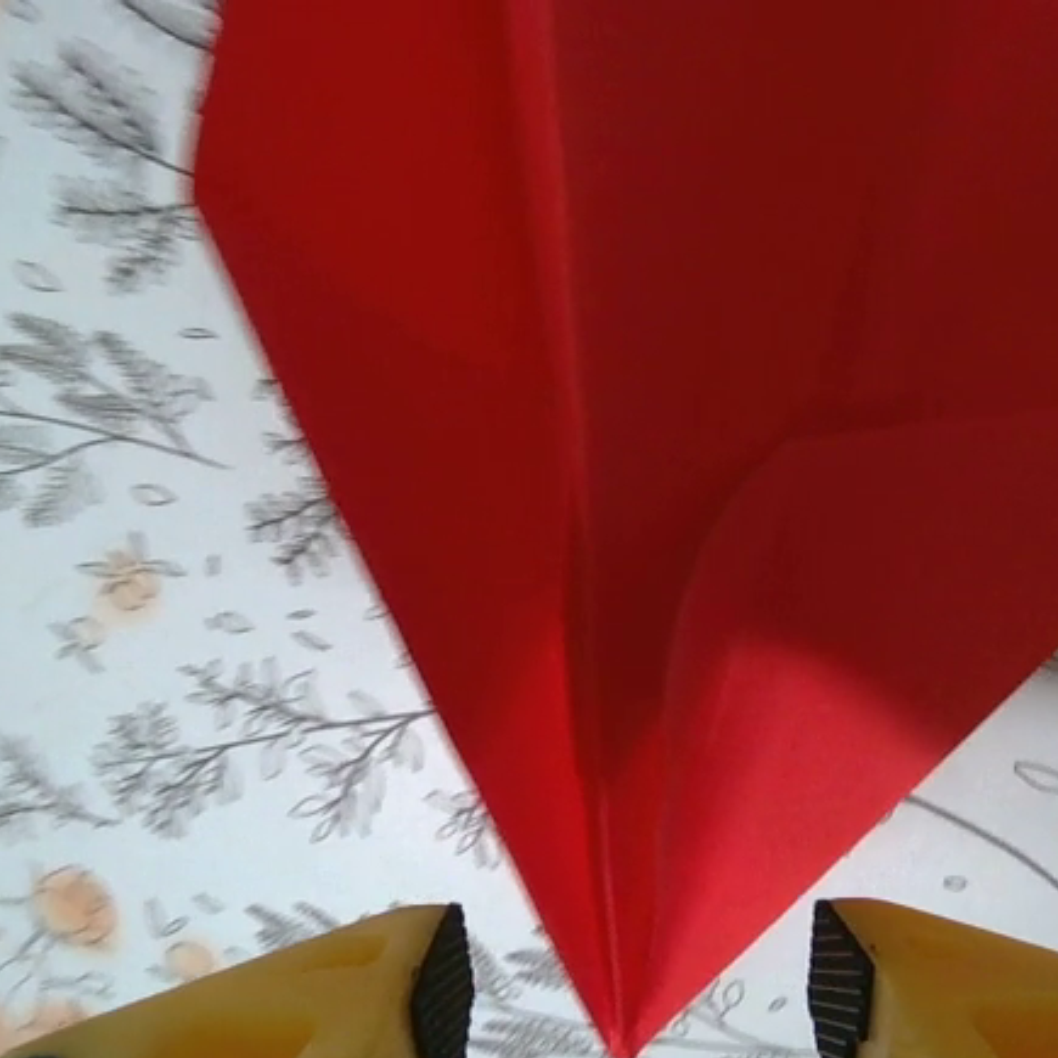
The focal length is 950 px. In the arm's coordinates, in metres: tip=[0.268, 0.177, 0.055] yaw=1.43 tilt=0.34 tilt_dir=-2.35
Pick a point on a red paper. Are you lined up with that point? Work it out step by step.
Red paper: at (755, 358)
Where the gripper would land: (704, 805)
Error right in the image ~ 0.005 m
Error up in the image ~ 0.055 m
Image right, in the arm's axes = (cos(yaw), sin(yaw)) = (cos(1.43), sin(1.43)) = (0.140, 0.990)
Image up, in the arm's axes = (-sin(yaw), cos(yaw)) = (-0.990, 0.140)
Move = error right * image right + error up * image up = 0.005 * (0.140, 0.990) + 0.055 * (-0.990, 0.140) = (-0.054, 0.013) m
Target = tip + move = (0.268, 0.177) + (-0.054, 0.013) = (0.214, 0.190) m
Distance to move = sqrt((-0.054)**2 + 0.013**2) = 0.056 m
Lined up (within 0.02 m)? 0.056 >= 0.02, so no
